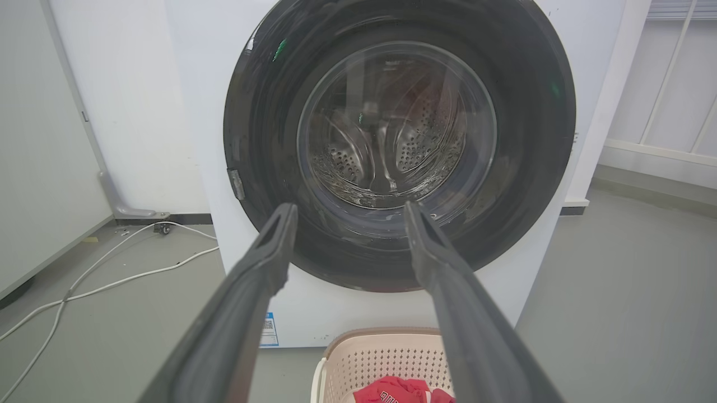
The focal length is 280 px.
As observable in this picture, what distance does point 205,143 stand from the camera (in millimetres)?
408

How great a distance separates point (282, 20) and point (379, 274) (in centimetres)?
40.3

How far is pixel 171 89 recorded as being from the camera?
2.999 feet

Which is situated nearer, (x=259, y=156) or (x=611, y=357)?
(x=259, y=156)

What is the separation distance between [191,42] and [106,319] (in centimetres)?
80.9

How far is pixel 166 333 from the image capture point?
692 mm

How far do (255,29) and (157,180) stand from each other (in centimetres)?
99.1

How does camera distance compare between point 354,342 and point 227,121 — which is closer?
point 227,121

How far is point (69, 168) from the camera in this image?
2.967ft

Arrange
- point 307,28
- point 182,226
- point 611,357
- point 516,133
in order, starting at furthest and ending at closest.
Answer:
point 182,226, point 611,357, point 516,133, point 307,28

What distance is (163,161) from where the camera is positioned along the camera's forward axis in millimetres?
1033

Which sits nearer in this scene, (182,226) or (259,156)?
(259,156)

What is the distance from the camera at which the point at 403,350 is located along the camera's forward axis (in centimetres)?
54.1

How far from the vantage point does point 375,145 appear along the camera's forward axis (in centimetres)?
47.5

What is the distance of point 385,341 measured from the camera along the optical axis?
532mm

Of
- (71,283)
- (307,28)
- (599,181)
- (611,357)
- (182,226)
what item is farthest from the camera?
(599,181)

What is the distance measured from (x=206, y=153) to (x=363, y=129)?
24.5 cm

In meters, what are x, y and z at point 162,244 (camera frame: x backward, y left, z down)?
(-1.034, 0.735, 0.191)

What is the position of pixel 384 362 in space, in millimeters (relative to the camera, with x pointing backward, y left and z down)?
(-550, -57, 337)

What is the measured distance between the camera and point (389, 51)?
0.38 metres

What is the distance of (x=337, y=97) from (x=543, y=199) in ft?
1.16

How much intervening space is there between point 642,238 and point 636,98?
80.7 cm

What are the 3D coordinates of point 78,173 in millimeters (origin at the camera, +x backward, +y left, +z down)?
(-938, 981, -77)
